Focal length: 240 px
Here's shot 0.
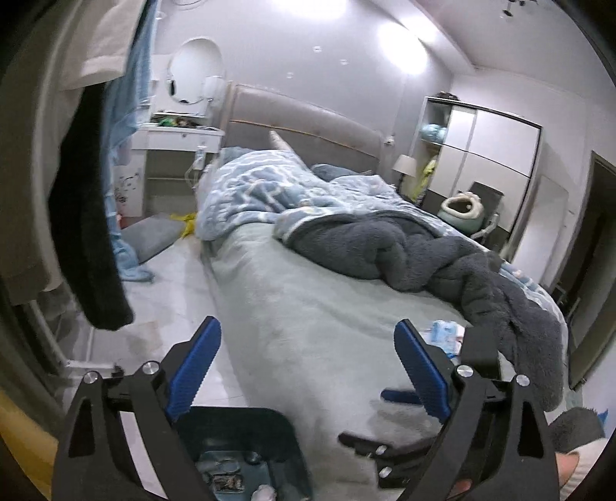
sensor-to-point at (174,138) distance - 1.2 meters.
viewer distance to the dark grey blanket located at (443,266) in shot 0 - 0.5 meters.
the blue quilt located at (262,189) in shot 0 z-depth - 0.8 meters.
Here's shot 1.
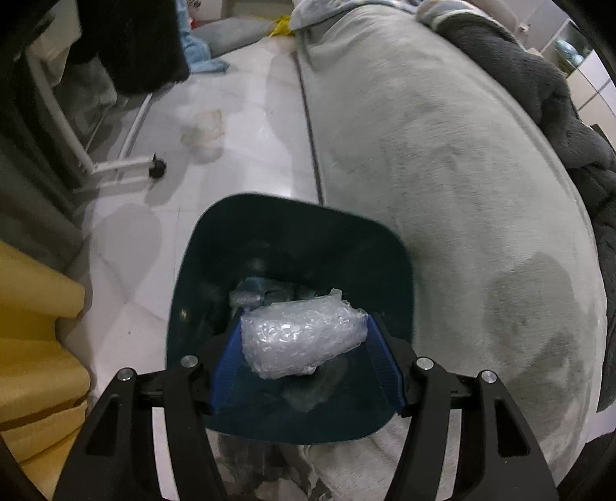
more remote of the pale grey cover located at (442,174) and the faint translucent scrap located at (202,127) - The faint translucent scrap.
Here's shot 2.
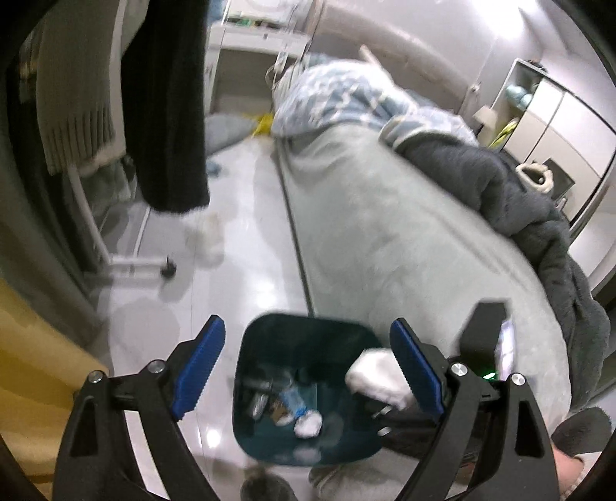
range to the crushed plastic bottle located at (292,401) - 0.5 meters.
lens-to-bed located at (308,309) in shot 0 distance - 0.4 meters.
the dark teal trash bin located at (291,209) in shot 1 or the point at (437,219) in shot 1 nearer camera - The point at (437,219) in shot 1.
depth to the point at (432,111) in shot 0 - 2.3 meters.
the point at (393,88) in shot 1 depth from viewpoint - 0.2 meters.
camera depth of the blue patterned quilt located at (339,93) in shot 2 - 0.6 meters.
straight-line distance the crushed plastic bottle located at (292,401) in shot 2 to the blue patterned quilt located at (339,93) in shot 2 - 0.9 meters.
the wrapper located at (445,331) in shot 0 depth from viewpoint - 0.3 meters.
